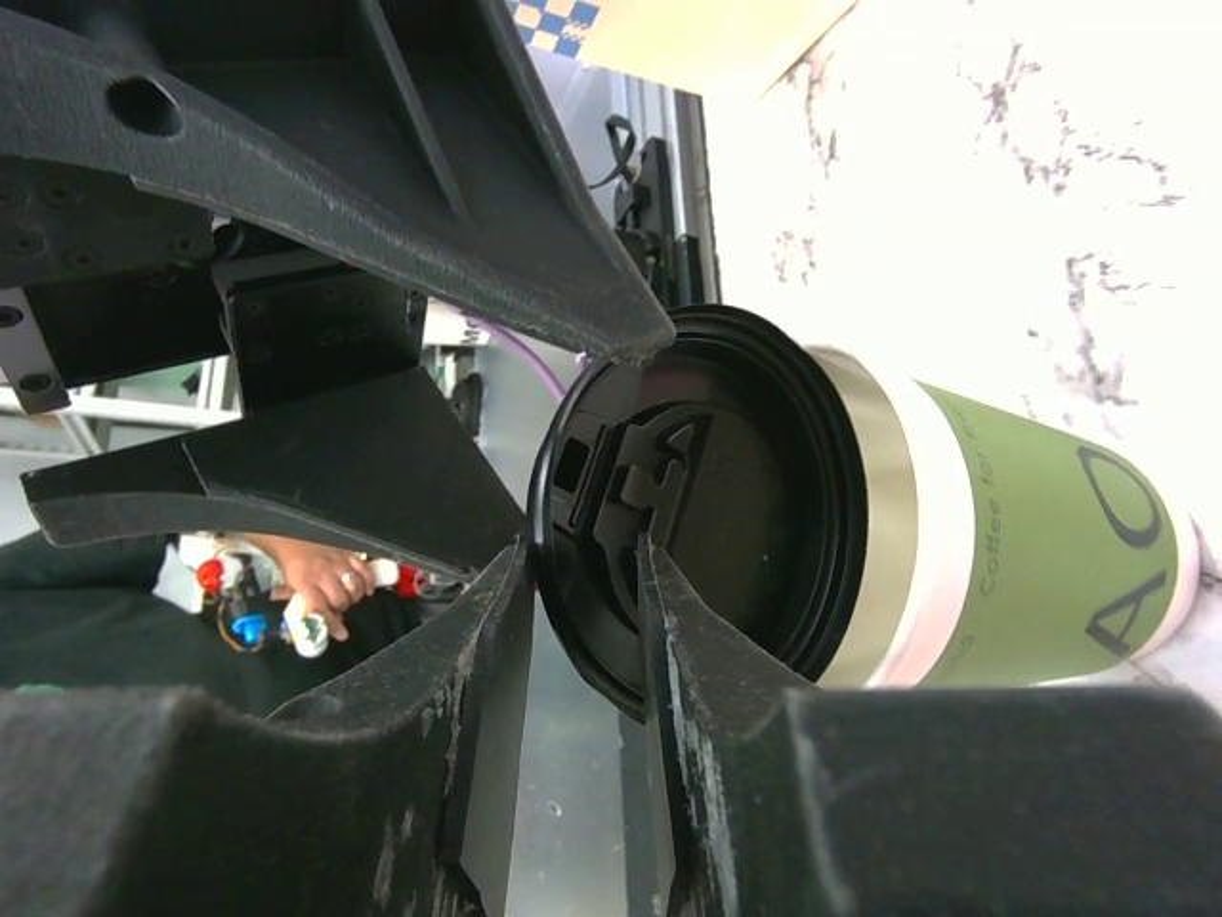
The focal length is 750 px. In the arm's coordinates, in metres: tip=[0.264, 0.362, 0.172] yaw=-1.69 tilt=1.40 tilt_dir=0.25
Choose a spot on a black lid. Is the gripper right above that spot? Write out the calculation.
Black lid: at (715, 447)
Spot straight below the gripper: (585, 561)
Gap right in the image ≈ 0.002 m
Gap up in the image ≈ 0.027 m
Image right, in the arm's axes = (cos(yaw), sin(yaw)) = (cos(-1.69), sin(-1.69)) = (-0.119, -0.993)
Image up, in the arm's axes = (-sin(yaw), cos(yaw)) = (0.993, -0.119)
Move = gap right × image right + gap up × image up = 0.002 × (-0.119, -0.993) + 0.027 × (0.993, -0.119) = (0.027, -0.005) m
New position = tip + move = (0.264, 0.362) + (0.027, -0.005) = (0.291, 0.357) m
Distance to move = √(0.027² + (-0.005)²) = 0.027 m
Lined up (within 0.02 m)? 0.027 ≥ 0.02, so no
